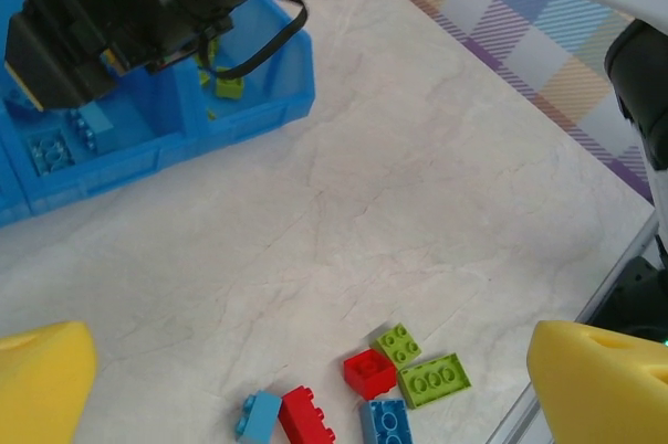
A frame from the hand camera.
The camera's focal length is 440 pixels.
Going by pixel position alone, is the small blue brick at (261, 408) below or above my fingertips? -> below
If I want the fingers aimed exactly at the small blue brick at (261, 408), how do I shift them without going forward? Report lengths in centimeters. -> left: 3.4, down: 21.2
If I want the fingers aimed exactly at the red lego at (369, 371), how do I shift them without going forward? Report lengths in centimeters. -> right: 5.1, down: 22.4
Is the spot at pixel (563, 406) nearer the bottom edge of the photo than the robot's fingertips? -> yes
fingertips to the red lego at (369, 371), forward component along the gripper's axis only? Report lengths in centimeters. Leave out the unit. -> 18.1
